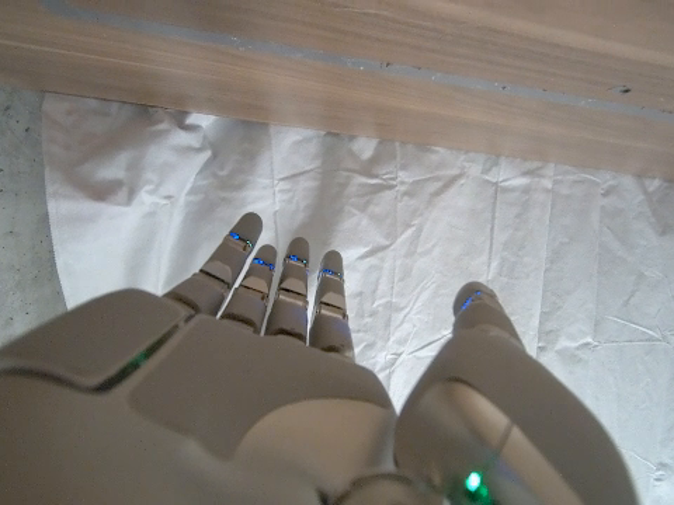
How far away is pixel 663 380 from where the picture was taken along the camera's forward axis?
66.3cm

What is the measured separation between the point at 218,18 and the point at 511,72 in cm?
21.4

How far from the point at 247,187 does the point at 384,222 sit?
0.227 meters

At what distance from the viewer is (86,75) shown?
0.346 m

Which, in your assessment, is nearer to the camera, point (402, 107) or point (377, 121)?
point (402, 107)

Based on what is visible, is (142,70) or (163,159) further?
(163,159)

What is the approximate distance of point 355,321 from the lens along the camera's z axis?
0.543m

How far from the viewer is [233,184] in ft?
1.620

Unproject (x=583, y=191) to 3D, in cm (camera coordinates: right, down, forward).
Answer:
(46.5, -10.6, 59.0)

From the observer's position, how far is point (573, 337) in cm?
61.9

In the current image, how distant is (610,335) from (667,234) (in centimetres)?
21.8

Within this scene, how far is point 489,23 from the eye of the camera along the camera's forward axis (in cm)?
18.3

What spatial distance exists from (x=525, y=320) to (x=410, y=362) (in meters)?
0.244

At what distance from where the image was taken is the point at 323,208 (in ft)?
1.668

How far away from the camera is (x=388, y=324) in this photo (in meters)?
0.551

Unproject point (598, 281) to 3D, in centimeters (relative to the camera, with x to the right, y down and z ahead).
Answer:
(51.5, 5.3, 61.2)

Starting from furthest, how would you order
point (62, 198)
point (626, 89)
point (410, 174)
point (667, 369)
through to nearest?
1. point (667, 369)
2. point (410, 174)
3. point (62, 198)
4. point (626, 89)

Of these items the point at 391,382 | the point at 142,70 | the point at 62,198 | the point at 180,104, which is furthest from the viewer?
the point at 391,382

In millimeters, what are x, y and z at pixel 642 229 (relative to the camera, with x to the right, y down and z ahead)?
(603, -42, 616)

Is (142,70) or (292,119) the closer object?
(142,70)

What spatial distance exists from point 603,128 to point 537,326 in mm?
380

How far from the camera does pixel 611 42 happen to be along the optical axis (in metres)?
0.190

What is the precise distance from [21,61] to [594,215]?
87.2 cm
